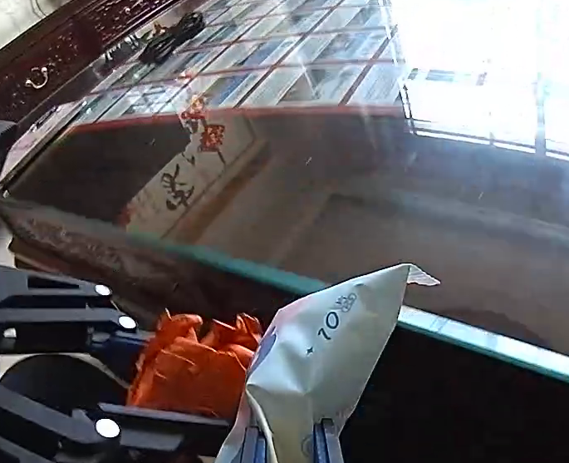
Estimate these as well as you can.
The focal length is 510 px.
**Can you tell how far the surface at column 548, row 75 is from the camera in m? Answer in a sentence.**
The estimated depth of the surface at column 548, row 75 from the camera is 0.350 m.

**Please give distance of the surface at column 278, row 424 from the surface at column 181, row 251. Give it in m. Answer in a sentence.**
The distance of the surface at column 278, row 424 from the surface at column 181, row 251 is about 0.225 m.

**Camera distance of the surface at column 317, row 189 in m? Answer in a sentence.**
In camera coordinates, the surface at column 317, row 189 has a depth of 0.325 m.

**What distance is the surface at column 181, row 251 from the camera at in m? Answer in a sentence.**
The range from the camera to the surface at column 181, row 251 is 0.325 m.

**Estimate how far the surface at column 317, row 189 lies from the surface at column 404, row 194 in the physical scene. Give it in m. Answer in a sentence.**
The surface at column 404, row 194 and the surface at column 317, row 189 are 0.057 m apart.

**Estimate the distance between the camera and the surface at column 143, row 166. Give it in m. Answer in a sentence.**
The surface at column 143, row 166 has a depth from the camera of 0.431 m.

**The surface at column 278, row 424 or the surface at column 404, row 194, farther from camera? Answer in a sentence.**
Depth comparison of the surface at column 278, row 424 and the surface at column 404, row 194: the farther is the surface at column 404, row 194.

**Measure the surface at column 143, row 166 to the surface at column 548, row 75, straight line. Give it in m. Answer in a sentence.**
The surface at column 143, row 166 and the surface at column 548, row 75 are 0.344 m apart.

